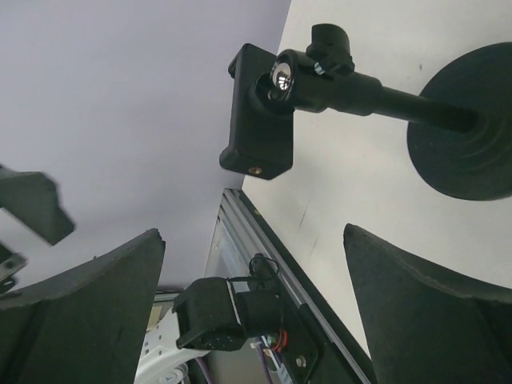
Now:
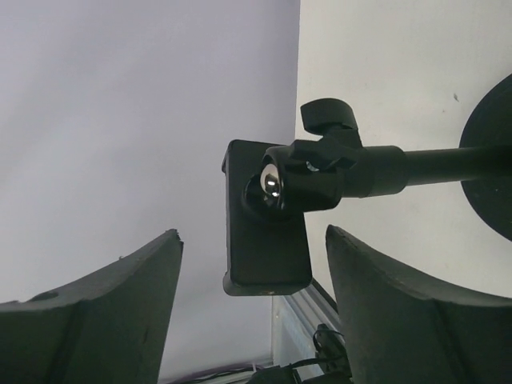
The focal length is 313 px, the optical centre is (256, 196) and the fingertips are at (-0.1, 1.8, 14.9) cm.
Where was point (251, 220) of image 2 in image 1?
[254, 109]
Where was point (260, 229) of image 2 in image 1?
[259, 118]
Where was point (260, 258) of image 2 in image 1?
[257, 140]
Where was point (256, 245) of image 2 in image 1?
[255, 129]
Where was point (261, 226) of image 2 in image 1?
[260, 116]
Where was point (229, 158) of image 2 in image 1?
[241, 57]
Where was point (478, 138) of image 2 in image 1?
[433, 95]
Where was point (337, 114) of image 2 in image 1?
[339, 39]
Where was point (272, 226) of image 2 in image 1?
[268, 119]
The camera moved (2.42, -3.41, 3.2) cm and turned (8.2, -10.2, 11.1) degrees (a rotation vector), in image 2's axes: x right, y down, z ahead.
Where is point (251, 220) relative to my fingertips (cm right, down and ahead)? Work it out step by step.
Match in image 1: (254, 109)
Lens distortion: small
Corrected for the turn = (254, 109) rotated by (-8.2, 10.2, -11.1) degrees = (297, 152)
Parallax in y = 152 − 220 = -68 px
Pixels from centre = 152 − 196 = -44 px
Depth = (focal length × move down − pixels from centre × move ahead) / parallax = (313 × (-3.41) − (-44) × 3.2) / (-68) = (-1067.33 − (-140.8)) / (-68) = -926.53 / (-68) = 13.6 cm
Right of the camera = (x − centre x) × depth / focal length = (251 − 256) × 13.6 / 313 = -0.2 cm
Down from the camera = (y − centre y) × depth / focal length = (220 − 196) × 13.6 / 313 = 1.0 cm
Offset = (right, down, depth) − fingertips = (-0.2, 1.0, 13.6) − (-0.1, 1.8, 14.9) = (-0.1, -0.8, -1.3) cm
If I closed now, would that point be between the fingertips? maybe
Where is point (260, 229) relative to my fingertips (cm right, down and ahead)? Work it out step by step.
Match in image 1: (259, 118)
Lens distortion: small
Corrected for the turn = (259, 118) rotated by (-8.2, 10.2, -11.1) degrees = (304, 159)
Parallax in y = 159 − 229 = -70 px
Pixels from centre = 159 − 196 = -37 px
Depth = (focal length × move down − pixels from centre × move ahead) / parallax = (313 × (-3.41) − (-37) × 3.2) / (-70) = (-1067.33 − (-118.4)) / (-70) = -948.93 / (-70) = 13.6 cm
Right of the camera = (x − centre x) × depth / focal length = (260 − 256) × 13.6 / 313 = 0.2 cm
Down from the camera = (y − centre y) × depth / focal length = (229 − 196) × 13.6 / 313 = 1.4 cm
Offset = (right, down, depth) − fingertips = (0.2, 1.4, 13.6) − (-0.1, 1.8, 14.9) = (0.3, -0.4, -1.3) cm
If I closed now, would that point be between the fingertips? maybe
